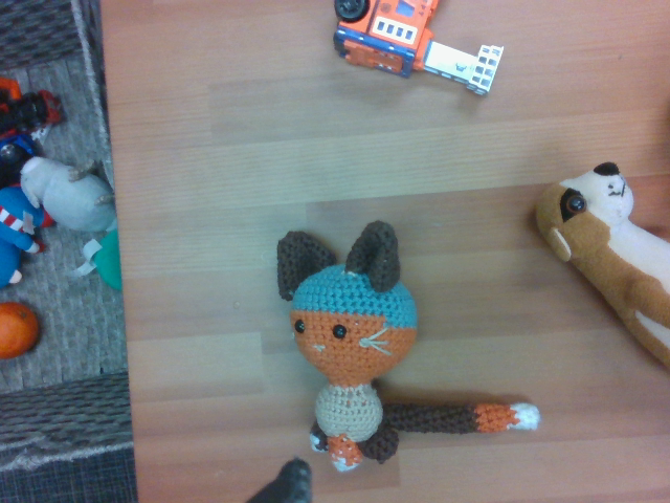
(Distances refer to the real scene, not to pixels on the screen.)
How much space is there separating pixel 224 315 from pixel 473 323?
17.0cm

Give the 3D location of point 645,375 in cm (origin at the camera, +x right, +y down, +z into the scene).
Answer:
(20.3, 8.6, 42.2)

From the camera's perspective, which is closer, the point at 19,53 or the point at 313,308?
the point at 313,308

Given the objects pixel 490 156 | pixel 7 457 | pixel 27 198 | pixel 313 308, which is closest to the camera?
pixel 313 308

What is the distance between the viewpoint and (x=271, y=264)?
436 mm

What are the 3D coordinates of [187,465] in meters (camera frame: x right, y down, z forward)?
(-0.101, 0.150, 0.435)

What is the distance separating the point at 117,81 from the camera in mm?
442

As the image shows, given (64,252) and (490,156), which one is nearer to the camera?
(490,156)

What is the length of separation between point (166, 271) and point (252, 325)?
0.07 meters

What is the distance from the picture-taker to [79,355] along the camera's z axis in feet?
3.12

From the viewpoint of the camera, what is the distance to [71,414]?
0.77m

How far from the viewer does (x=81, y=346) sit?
95.1 cm

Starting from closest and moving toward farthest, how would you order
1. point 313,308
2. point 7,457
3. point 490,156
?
point 313,308 < point 490,156 < point 7,457

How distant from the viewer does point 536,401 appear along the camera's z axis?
1.395 ft

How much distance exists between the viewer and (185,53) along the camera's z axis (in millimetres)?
441

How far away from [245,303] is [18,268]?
0.66 m

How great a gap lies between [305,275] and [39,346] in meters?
0.70

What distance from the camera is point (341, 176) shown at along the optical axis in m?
0.43

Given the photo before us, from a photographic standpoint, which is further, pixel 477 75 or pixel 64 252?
pixel 64 252

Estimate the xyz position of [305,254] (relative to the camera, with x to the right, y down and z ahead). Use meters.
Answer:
(-0.020, 0.005, 0.409)

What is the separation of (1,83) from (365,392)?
0.81m

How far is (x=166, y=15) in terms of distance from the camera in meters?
0.44

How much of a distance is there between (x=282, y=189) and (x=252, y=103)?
2.46 inches
